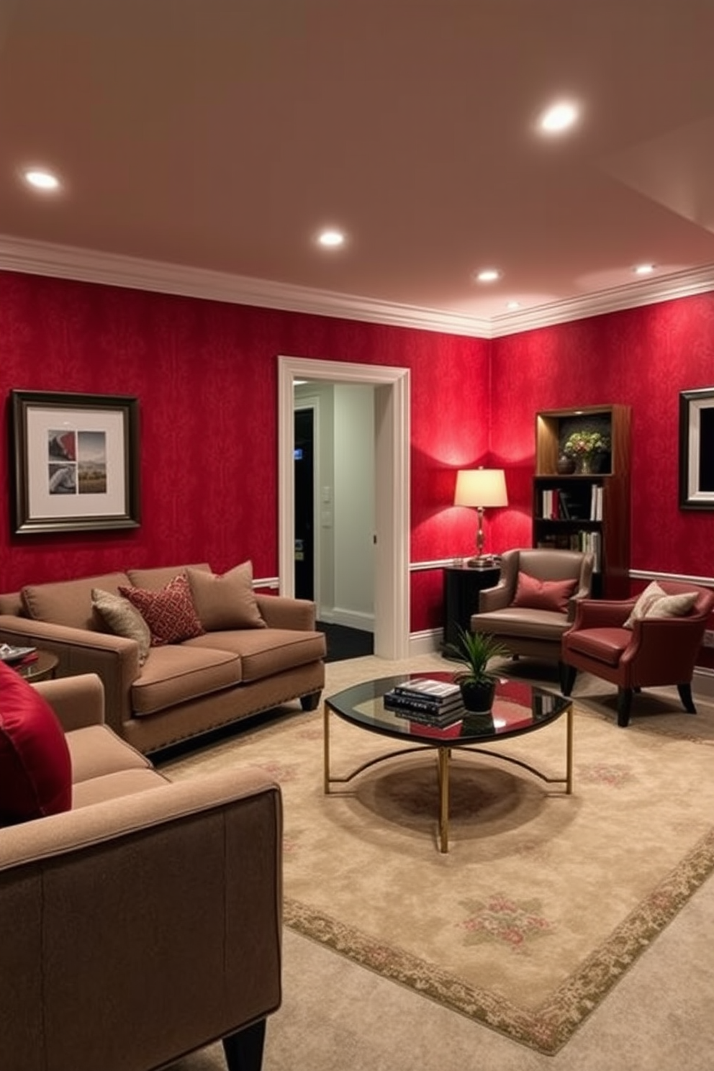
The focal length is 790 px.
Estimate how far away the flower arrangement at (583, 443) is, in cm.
552.0
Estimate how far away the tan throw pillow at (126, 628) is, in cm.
387.9
